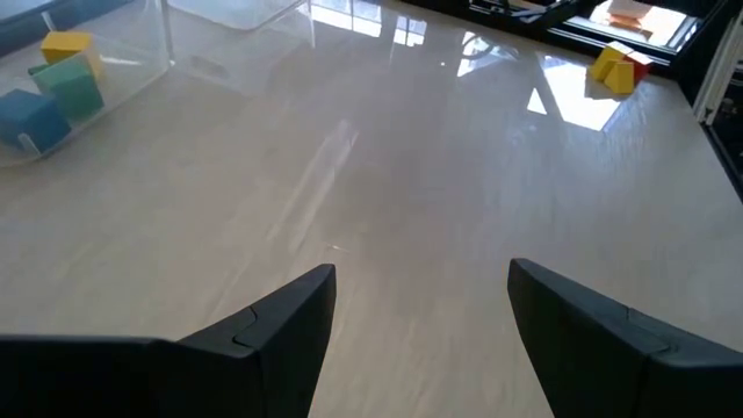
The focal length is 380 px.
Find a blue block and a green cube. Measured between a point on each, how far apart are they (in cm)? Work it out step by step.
Blue block: pixel (35, 127), depth ≈ 26.1 cm
Green cube: pixel (65, 81), depth ≈ 28.0 cm
Offset across the image ≈ 3.9 cm
Depth offset = 28.0 − 26.1 = 1.9 cm
Total distance = √(offset across the image² + depth offset²) = √(3.9² + 1.9²) = 4.3 cm
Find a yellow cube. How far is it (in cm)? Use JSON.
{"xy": [63, 44], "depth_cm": 30.4}
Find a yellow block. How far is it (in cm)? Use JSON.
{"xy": [618, 50], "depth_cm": 49.6}
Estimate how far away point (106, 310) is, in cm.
21.0
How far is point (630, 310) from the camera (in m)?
0.072
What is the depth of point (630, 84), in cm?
49.0
